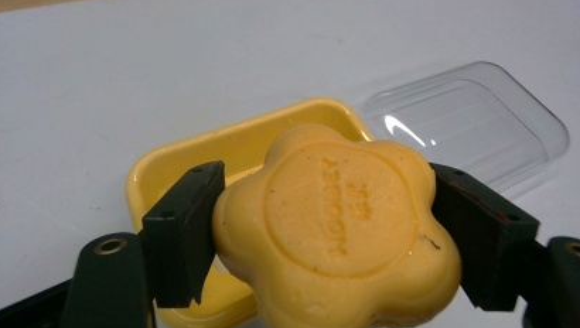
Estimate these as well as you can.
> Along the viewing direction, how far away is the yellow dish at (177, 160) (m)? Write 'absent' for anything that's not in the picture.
Roughly 0.159 metres.
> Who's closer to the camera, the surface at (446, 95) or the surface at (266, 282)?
It looks like the surface at (266, 282) is nearer.
